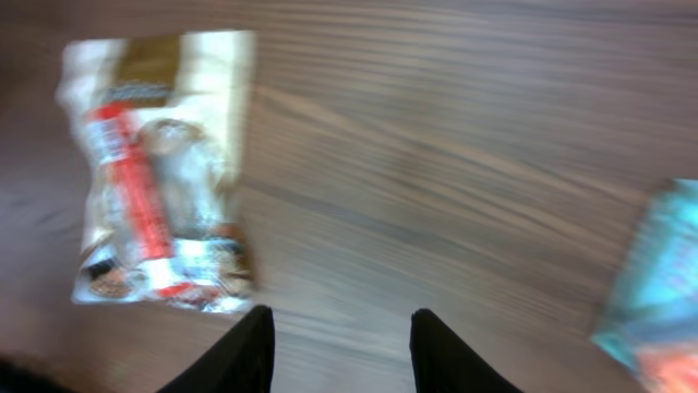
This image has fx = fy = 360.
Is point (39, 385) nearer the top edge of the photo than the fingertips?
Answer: No.
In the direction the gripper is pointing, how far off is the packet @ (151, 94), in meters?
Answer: The fingertips would draw level with the packet @ (151, 94) after a forward move of 0.200 m.
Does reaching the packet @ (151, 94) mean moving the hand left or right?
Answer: To center on the packet @ (151, 94), the arm must translate left.
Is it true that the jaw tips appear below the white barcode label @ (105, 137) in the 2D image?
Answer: Yes.
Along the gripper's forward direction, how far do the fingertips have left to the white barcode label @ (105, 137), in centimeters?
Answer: The axial distance from the jaws to the white barcode label @ (105, 137) is 20.5 cm.
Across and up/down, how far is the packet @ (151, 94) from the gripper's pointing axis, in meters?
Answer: The in-plane displacement from the gripper axis to the packet @ (151, 94) amounts to 0.148 m left and 0.030 m up.
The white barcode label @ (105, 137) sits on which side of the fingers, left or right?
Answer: The white barcode label @ (105, 137) is positioned to the gripper's left.
